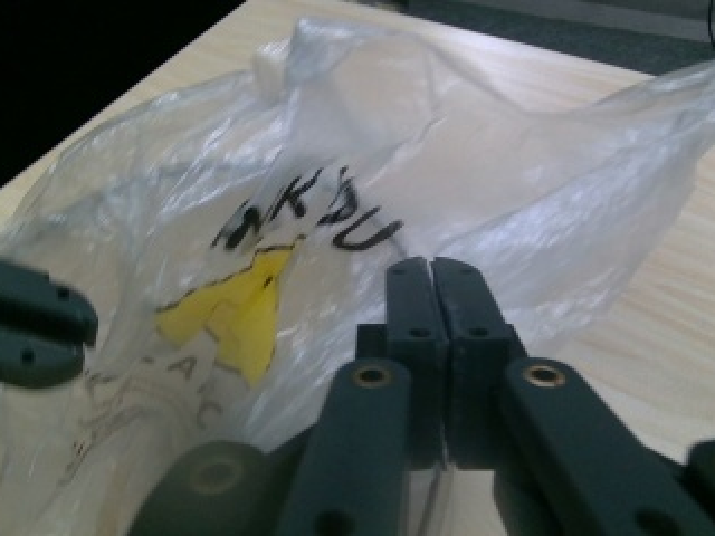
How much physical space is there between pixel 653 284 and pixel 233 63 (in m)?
0.431

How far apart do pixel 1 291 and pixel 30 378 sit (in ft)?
0.076

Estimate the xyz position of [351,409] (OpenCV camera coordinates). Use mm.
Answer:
(-1, 18, 63)

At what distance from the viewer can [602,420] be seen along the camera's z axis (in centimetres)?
6.0

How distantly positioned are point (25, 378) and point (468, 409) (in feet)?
0.367

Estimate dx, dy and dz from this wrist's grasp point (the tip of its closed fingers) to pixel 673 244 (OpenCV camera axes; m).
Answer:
(0.176, -0.021, 0.170)

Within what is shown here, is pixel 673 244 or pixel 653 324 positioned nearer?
pixel 653 324

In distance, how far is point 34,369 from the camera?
0.125 meters

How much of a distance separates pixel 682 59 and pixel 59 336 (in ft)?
5.006

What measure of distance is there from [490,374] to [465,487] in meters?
0.188

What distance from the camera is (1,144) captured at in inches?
29.35

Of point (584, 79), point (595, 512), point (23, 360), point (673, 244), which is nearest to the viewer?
point (595, 512)

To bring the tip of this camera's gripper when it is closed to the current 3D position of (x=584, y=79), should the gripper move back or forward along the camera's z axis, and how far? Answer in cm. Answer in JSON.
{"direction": "forward", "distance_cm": 25.9}

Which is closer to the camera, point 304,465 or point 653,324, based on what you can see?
point 304,465

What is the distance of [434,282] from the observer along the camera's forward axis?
4.08 inches

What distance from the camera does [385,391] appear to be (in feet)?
0.216

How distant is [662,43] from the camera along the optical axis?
49.43 inches

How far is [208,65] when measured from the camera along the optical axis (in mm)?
506

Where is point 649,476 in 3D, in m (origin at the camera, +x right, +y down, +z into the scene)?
(0.031, 0.022, 0.050)

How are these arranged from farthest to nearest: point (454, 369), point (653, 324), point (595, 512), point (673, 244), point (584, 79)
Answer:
1. point (584, 79)
2. point (673, 244)
3. point (653, 324)
4. point (454, 369)
5. point (595, 512)

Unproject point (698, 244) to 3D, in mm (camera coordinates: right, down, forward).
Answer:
(204, -14, 278)

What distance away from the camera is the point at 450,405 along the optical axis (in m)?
0.080

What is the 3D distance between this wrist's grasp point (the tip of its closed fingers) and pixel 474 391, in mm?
36

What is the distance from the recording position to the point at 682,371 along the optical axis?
0.798 ft

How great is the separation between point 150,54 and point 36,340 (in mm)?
893

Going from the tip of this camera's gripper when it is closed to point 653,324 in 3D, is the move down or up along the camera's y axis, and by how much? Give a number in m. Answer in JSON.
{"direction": "down", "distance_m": 0.025}

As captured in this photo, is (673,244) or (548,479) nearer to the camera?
(548,479)
